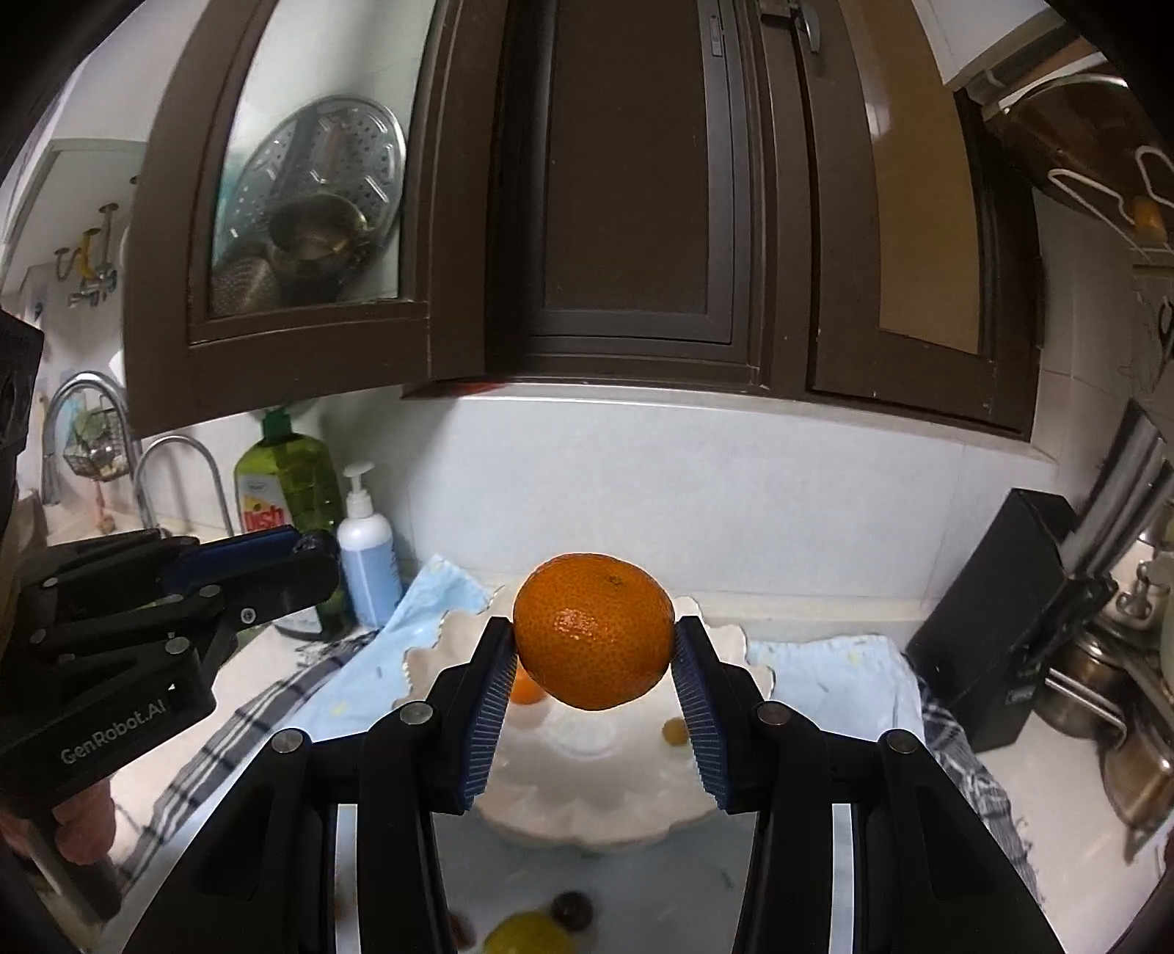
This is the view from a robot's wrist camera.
Operator: width of the tangerine @ (593, 621)? (in inches)
Robot: 1.6
Operator: Out of the white wavy-edged plate @ (588, 780) and the tangerine @ (593, 621), which is closer in?
Robot: tangerine
Operator: distance from camera to the green dish soap bottle @ (287, 481)? (in inches)
Robot: 14.1
